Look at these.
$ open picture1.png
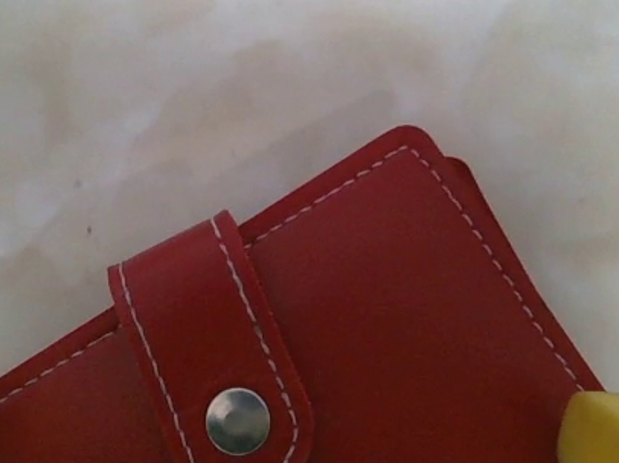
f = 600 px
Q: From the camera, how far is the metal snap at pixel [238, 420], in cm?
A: 9.3 centimeters
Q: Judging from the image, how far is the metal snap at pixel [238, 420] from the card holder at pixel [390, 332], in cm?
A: 2.8 centimeters
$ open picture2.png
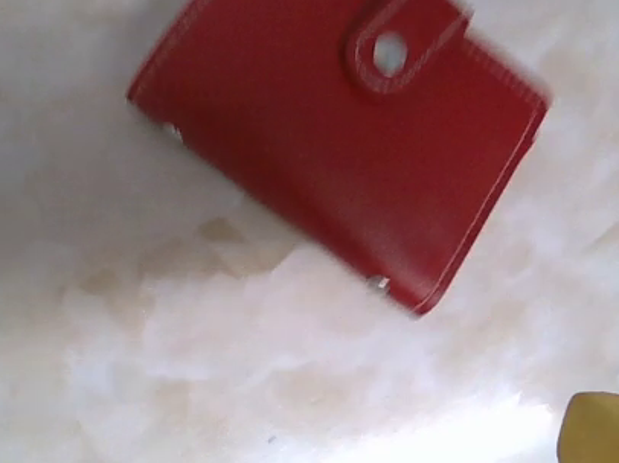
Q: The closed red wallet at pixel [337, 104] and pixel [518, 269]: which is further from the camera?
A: pixel [518, 269]
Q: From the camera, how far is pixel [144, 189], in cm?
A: 16.9 centimeters
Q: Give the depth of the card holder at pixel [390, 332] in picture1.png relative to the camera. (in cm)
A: 9.9 centimeters
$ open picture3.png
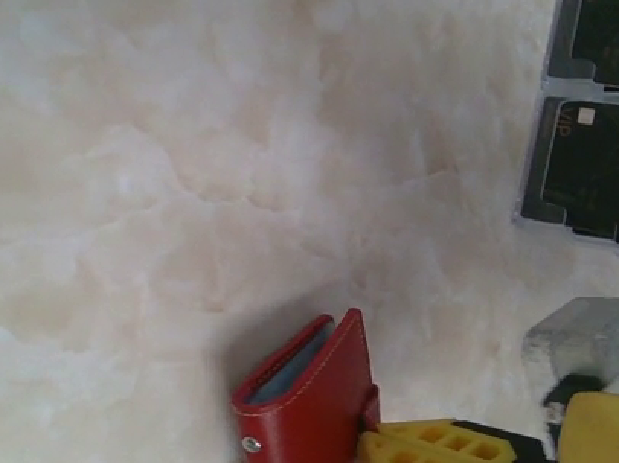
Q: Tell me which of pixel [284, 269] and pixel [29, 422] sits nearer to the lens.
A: pixel [29, 422]
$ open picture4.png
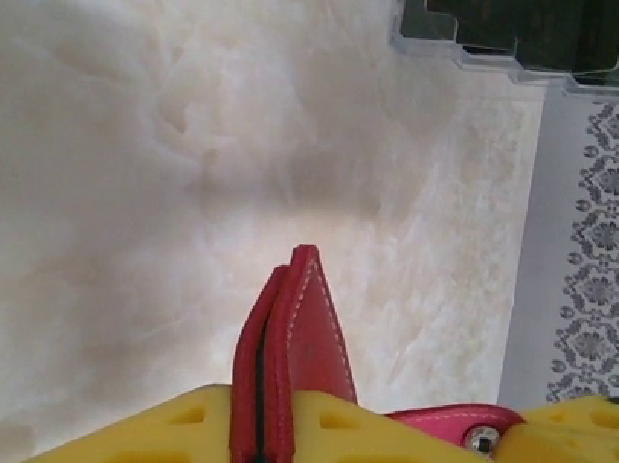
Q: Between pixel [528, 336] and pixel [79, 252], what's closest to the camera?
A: pixel [79, 252]
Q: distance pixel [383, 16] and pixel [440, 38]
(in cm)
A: 3.0 centimeters
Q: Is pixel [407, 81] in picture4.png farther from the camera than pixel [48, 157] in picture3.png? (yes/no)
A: yes
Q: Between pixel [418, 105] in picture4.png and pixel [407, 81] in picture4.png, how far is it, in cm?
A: 2.2 centimeters
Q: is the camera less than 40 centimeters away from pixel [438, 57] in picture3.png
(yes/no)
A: yes
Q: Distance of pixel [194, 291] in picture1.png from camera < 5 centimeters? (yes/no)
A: no
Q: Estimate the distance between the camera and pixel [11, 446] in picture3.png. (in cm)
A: 17.7 centimeters
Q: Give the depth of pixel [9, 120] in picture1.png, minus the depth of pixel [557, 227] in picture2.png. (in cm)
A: -9.3 centimeters
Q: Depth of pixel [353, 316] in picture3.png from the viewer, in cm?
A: 25.9 centimeters
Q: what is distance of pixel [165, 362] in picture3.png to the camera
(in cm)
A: 21.4 centimeters
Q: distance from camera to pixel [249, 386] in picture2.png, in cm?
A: 17.7 centimeters
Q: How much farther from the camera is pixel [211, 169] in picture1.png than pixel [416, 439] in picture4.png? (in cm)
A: 3.3 centimeters
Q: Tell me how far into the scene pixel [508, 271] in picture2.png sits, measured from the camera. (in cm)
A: 19.6 centimeters
